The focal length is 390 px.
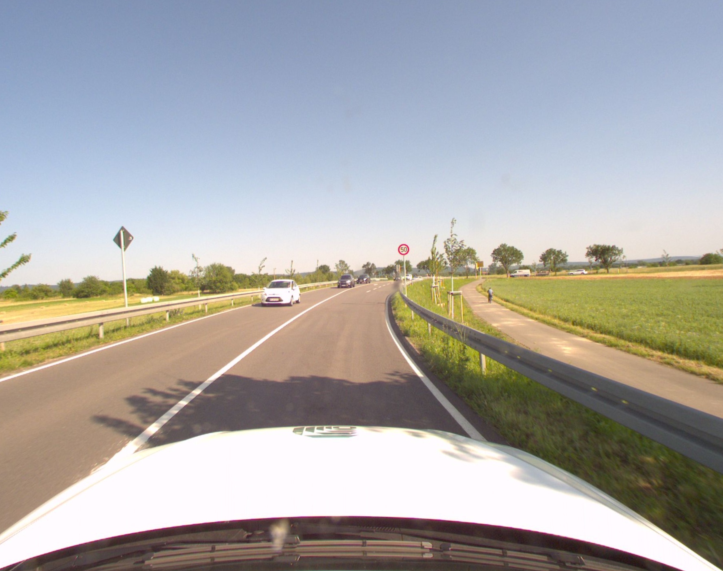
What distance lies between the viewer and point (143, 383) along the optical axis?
546 centimetres

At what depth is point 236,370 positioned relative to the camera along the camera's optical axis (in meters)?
6.29

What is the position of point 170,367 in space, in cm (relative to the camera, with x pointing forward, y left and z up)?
(649, 332, -140)

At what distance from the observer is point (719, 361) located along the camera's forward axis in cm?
1375

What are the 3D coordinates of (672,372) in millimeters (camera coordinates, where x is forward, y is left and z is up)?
(12987, -9222, -2575)

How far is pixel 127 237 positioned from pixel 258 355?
7422 millimetres

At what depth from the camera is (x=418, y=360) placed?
741 centimetres

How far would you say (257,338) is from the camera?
968 centimetres

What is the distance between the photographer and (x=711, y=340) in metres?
15.6

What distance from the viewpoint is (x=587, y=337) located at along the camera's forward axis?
64.3ft

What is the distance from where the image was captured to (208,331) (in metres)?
11.0

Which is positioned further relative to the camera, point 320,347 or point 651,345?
point 651,345

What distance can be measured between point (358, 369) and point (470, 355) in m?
2.06

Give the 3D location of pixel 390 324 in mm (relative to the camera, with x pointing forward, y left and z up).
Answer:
(12835, -868, -1229)

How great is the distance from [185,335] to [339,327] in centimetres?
438

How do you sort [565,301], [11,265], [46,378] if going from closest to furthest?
[46,378] < [11,265] < [565,301]

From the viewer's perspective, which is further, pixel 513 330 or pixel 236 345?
pixel 513 330

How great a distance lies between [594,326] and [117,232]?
73.6 feet

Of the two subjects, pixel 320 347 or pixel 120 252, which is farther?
pixel 120 252

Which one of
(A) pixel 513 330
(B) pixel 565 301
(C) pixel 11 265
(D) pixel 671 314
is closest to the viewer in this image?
(C) pixel 11 265

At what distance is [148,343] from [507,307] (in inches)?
1299

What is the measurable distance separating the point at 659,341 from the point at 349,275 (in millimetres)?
38029

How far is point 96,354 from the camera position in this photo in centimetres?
745
